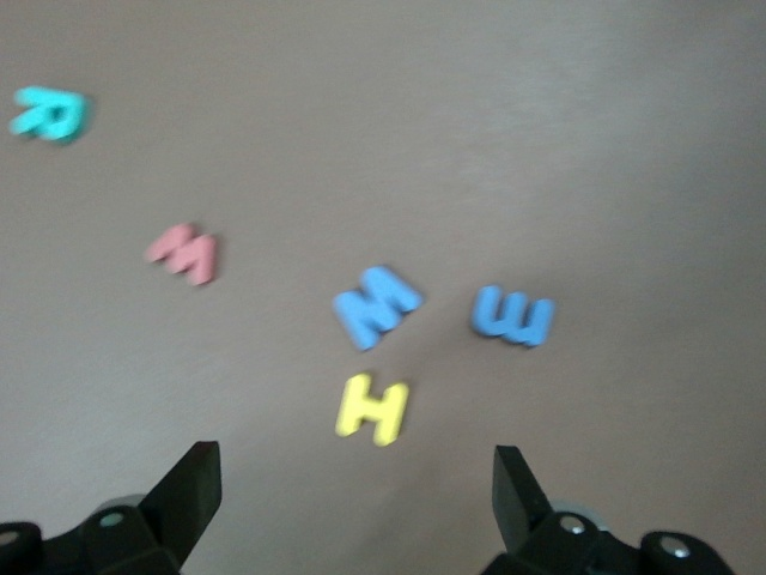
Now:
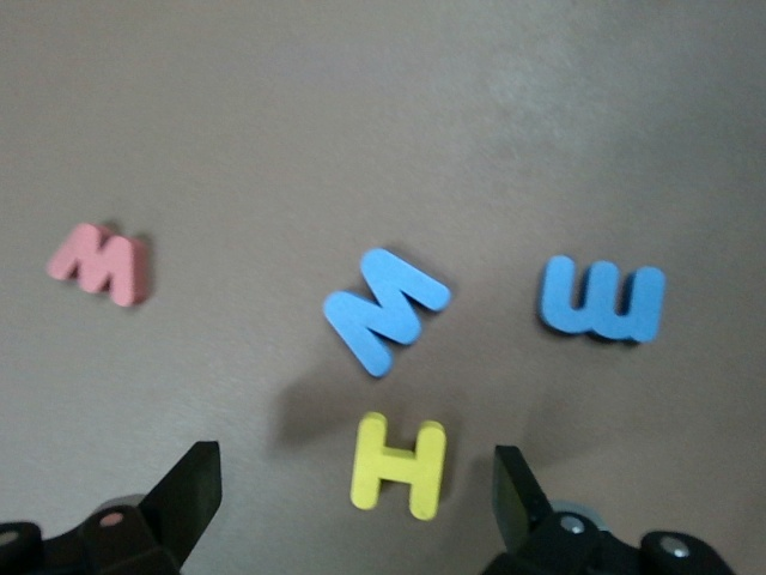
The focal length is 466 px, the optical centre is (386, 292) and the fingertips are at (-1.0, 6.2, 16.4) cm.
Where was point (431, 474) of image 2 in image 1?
[392, 415]
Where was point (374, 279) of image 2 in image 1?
[371, 286]
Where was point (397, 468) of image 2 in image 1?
[371, 411]
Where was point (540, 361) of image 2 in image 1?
[469, 351]
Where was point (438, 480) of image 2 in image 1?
[398, 421]
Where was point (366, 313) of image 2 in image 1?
[363, 308]
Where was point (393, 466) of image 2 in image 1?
[367, 410]
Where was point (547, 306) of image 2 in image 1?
[478, 316]
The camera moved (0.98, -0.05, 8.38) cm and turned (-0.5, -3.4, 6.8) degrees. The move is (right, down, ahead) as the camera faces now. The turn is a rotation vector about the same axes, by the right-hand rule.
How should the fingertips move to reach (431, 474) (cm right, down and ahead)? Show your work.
Same point in image 1: (392, 415)
Lens distortion: small
With the camera's turn undone = (392, 415) rotated by (0.5, 3.4, -6.8) degrees = (434, 408)
Shift in y = 408 − 474 = -66 px
Pixels from centre = 408 − 292 = 116 px
Depth = (focal length × move down − pixels from centre × move ahead) ÷ shift = (466 × (-0.05) − 116 × 8.38) ÷ (-66) = (-23.3 − 972.08) ÷ (-66) = -995.38 ÷ (-66) = 15.1 cm
Right of the camera = (x − centre x) × depth ÷ focal length = (431 − 386) × 15.1 ÷ 466 = 1.5 cm
Down from the camera = (y − centre y) × depth ÷ focal length = (474 − 292) × 15.1 ÷ 466 = 5.9 cm
From the fingertips = (right, down, depth) − fingertips = (1.5, 5.9, 15.1) − (-1.0, 6.2, 16.4) = (2.5, -0.3, -1.3) cm
Between the fingers? maybe
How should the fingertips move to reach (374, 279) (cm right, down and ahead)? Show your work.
Same point in image 1: (371, 286)
Lens distortion: small
With the camera's turn undone = (371, 286) rotated by (0.5, 3.4, -6.8) degrees = (398, 282)
Shift in x = 398 − 374 = 24 px
Pixels from centre = 398 − 386 = 12 px
Depth = (focal length × move right − pixels from centre × move ahead) ÷ shift = (466 × 0.98 − 12 × 8.38) ÷ 24 = (456.68 − 100.56) ÷ 24 = 356.12 ÷ 24 = 14.8 cm
Right of the camera = (x − centre x) × depth ÷ focal length = (374 − 386) × 14.8 ÷ 466 = -0.4 cm
Down from the camera = (y − centre y) × depth ÷ focal length = (279 − 292) × 14.8 ÷ 466 = -0.4 cm
From the fingertips = (right, down, depth) − fingertips = (-0.4, -0.4, 14.8) − (-1.0, 6.2, 16.4) = (0.6, -6.6, -1.6) cm
Between the fingers? no
